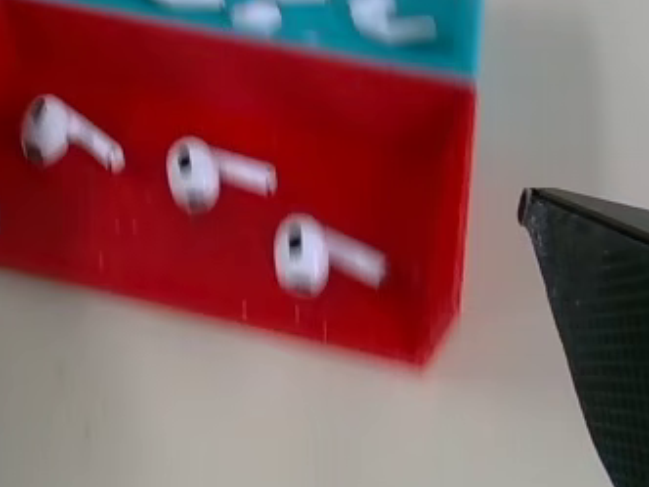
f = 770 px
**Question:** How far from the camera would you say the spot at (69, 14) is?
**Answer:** I'd estimate 22.0 cm.

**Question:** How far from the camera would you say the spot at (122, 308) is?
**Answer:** I'd estimate 21.0 cm.

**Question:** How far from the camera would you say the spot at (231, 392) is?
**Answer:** I'd estimate 20.1 cm.

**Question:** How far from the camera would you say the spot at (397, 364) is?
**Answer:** I'd estimate 20.7 cm.

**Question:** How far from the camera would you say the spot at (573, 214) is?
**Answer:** I'd estimate 9.6 cm.

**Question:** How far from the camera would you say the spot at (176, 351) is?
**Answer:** I'd estimate 20.5 cm.

